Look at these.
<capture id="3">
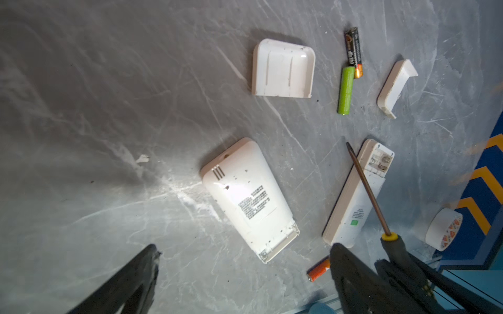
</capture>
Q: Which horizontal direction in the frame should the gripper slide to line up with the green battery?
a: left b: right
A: b
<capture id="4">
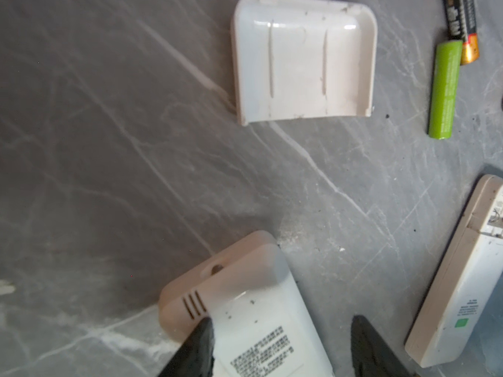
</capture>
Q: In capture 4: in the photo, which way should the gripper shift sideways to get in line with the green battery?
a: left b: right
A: b
